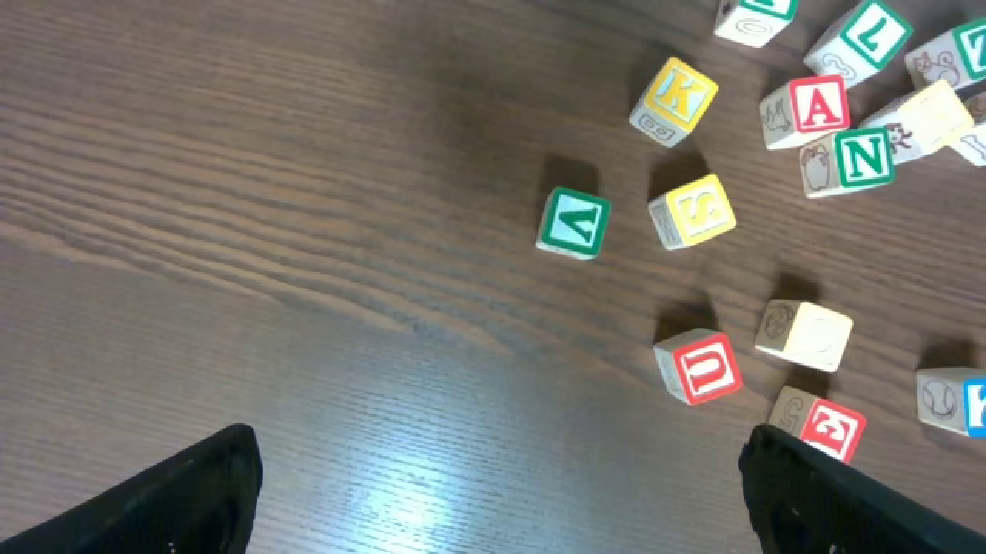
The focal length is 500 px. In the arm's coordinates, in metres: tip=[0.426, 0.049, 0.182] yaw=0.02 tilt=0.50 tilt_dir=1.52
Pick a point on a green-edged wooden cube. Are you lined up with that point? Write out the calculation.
Green-edged wooden cube: at (576, 210)
Where the gripper would land: (482, 353)
Offset right in the picture ≈ 0.048 m
Offset up in the picture ≈ 0.076 m
Picture right, in the arm's axes = (cos(yaw), sin(yaw)) = (cos(0.02), sin(0.02)) = (1.000, 0.020)
Picture up, in the arm's axes = (-sin(yaw), cos(yaw)) = (-0.020, 1.000)
Move = offset right × picture right + offset up × picture up = 0.048 × (1.000, 0.020) + 0.076 × (-0.020, 1.000) = (0.046, 0.077) m
Target = tip + move = (0.426, 0.049) + (0.046, 0.077) = (0.472, 0.126) m
Distance to move = √(0.046² + 0.077²) = 0.090 m
Lined up (within 0.02 m)? 0.090 ≥ 0.02, so no
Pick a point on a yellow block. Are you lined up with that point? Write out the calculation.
Yellow block: at (683, 91)
Where the gripper would land: (482, 353)
Offset right in the picture ≈ 0.103 m
Offset up in the picture ≈ 0.139 m
Picture right, in the arm's axes = (cos(yaw), sin(yaw)) = (cos(0.02), sin(0.02)) = (1.000, 0.020)
Picture up, in the arm's axes = (-sin(yaw), cos(yaw)) = (-0.020, 1.000)
Move = offset right × picture right + offset up × picture up = 0.103 × (1.000, 0.020) + 0.139 × (-0.020, 1.000) = (0.100, 0.141) m
Target = tip + move = (0.426, 0.049) + (0.100, 0.141) = (0.526, 0.190) m
Distance to move = √(0.100² + 0.141²) = 0.173 m
Lined up (within 0.02 m)? 0.173 ≥ 0.02, so no
